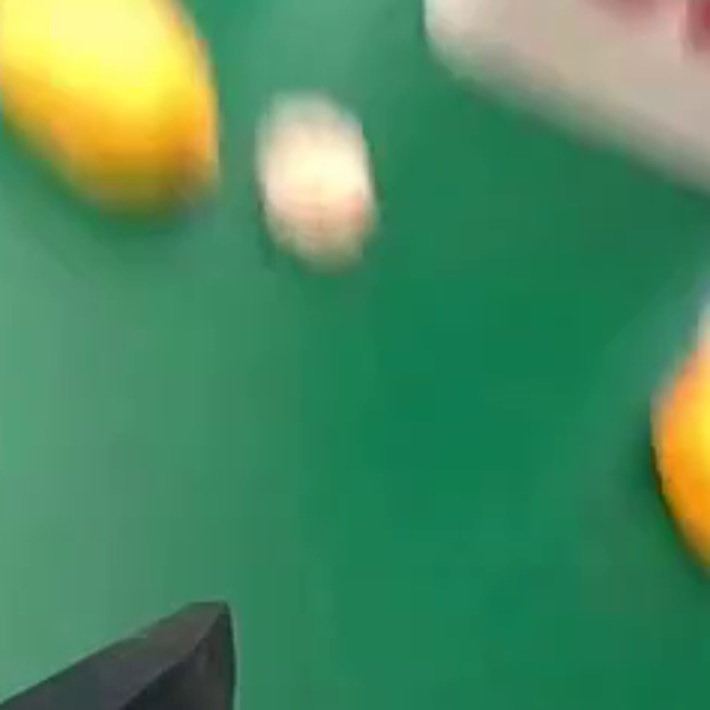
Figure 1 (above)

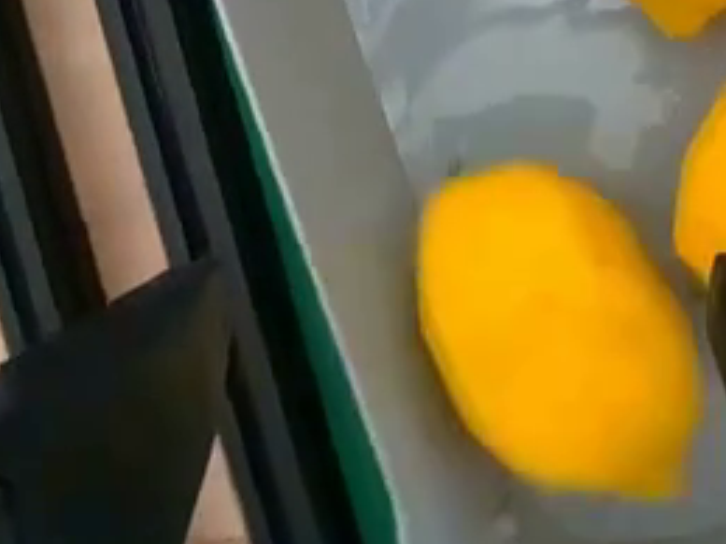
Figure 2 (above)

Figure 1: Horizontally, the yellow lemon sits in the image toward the left.
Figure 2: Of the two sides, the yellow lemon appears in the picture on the right.
